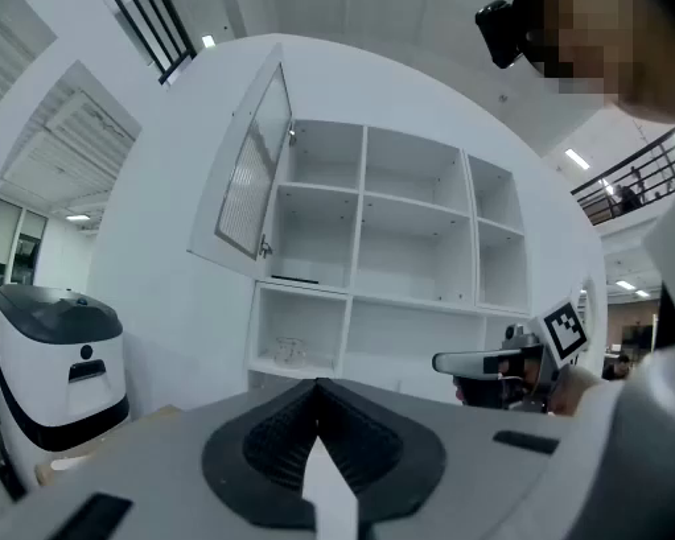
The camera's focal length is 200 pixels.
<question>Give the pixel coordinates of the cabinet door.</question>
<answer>(250,180)</answer>
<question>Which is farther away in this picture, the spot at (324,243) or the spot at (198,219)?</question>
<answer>the spot at (324,243)</answer>
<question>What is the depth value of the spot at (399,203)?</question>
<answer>~63.8 cm</answer>
